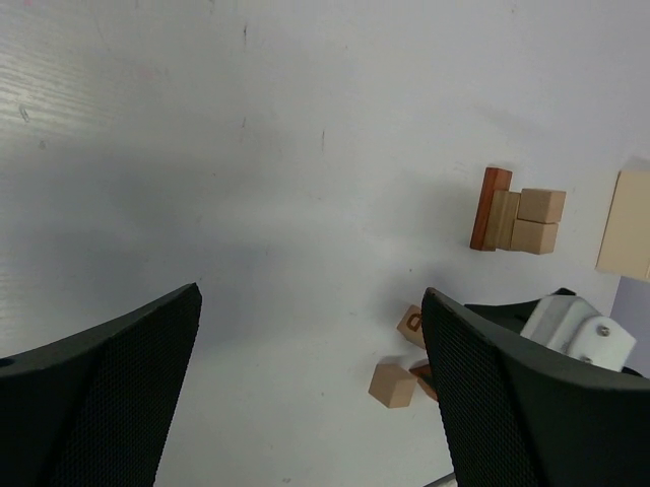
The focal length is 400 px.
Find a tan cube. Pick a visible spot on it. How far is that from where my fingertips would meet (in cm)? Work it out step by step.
Where the fingertips would meet: pixel (307, 293), depth ≈ 14.9 cm
Tan cube: pixel (393, 385), depth ≈ 36.8 cm
Forward = object depth - fingertip depth = 36.8 - 14.9 = 21.9 cm
Right of the fingertips ≈ 7.1 cm
Down from the fingertips ≈ 11.1 cm
Straight-line distance = √(forward² + right² + down²) = √(21.9² + 7.1² + 11.1²) = 25.6 cm
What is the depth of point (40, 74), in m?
0.194
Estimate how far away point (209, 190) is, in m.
0.255
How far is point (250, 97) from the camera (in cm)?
25.7
